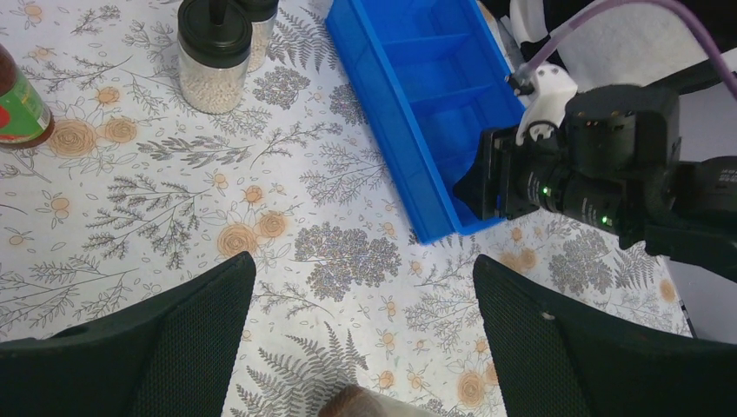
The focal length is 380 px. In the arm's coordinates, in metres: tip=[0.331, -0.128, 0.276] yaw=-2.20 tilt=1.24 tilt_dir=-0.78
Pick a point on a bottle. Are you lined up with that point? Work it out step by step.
Bottle: pixel (215, 36)
Where the gripper would land if lowered vertically: (261, 308)
Gap right in the picture ≈ -0.078 m
Gap up in the picture ≈ 0.217 m
Picture right, in the arm's axes = (cos(yaw), sin(yaw)) = (cos(-2.20), sin(-2.20)) = (-0.589, -0.808)
Picture up, in the arm's axes = (-sin(yaw), cos(yaw)) = (0.808, -0.589)
Move = gap right × picture right + gap up × picture up = -0.078 × (-0.589, -0.808) + 0.217 × (0.808, -0.589) = (0.221, -0.065) m
Goal = tip + move = (0.331, -0.128) + (0.221, -0.065) = (0.552, -0.193) m
Distance to move = √(0.221² + (-0.065)²) = 0.230 m
Lined up (within 0.02 m)? 0.230 ≥ 0.02, so no
